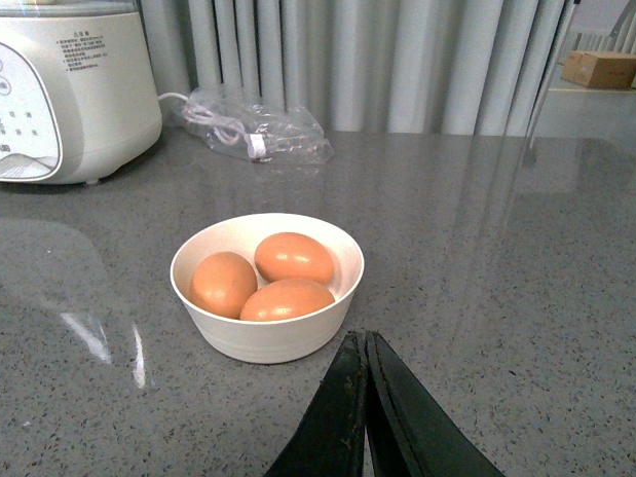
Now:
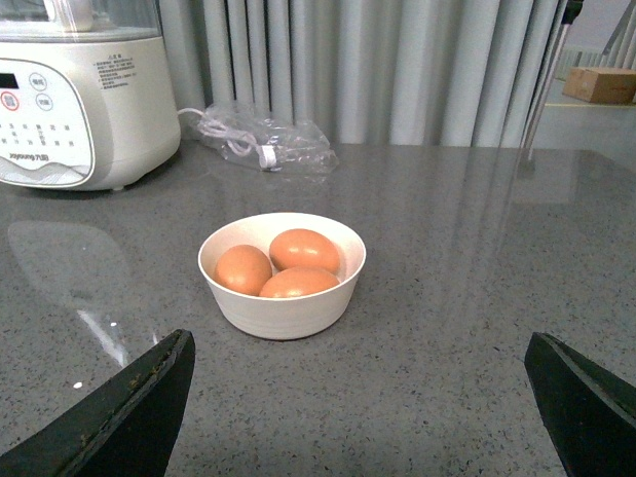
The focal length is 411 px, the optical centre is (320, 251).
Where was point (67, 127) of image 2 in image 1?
[28, 114]
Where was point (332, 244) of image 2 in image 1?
[325, 250]
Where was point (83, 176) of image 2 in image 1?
[50, 169]
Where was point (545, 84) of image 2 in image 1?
[553, 69]
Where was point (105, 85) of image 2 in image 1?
[71, 67]
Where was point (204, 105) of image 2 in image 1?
[189, 89]
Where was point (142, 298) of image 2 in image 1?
[110, 312]
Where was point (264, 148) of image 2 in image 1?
[253, 137]
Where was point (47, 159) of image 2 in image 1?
[9, 150]
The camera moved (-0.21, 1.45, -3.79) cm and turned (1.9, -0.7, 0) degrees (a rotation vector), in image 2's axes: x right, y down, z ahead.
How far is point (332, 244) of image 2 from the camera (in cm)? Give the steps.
In image 1: (325, 250)
Lens distortion: small
Without the rotation = (325, 250) rotated by (-1.9, 0.7, 0) degrees = (330, 264)
Disparity in y = 264 − 244 = 20 px
Pixels from centre = 264 − 251 = 13 px
Depth = (focal length × move down − pixels from centre × move ahead) / disparity = (411 × 1.45 − 13 × (-3.79)) / 20 = (595.95 − (-49.27)) / 20 = 645.22 / 20 = 32.3 cm
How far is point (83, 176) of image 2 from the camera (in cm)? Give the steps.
In image 1: (50, 169)
Lens distortion: small
Without the rotation = (50, 169) rotated by (-1.9, 0.7, 0) degrees = (59, 184)
Disparity in x = 59 − 83 = -24 px
Pixels from centre = 59 − 320 = -261 px
Depth = (focal length × move right − pixels from centre × move ahead) / disparity = (411 × (-0.21) − (-261) × (-3.79)) / (-24) = (-86.31 − 989.19) / (-24) = -1075.5 / (-24) = 44.8 cm
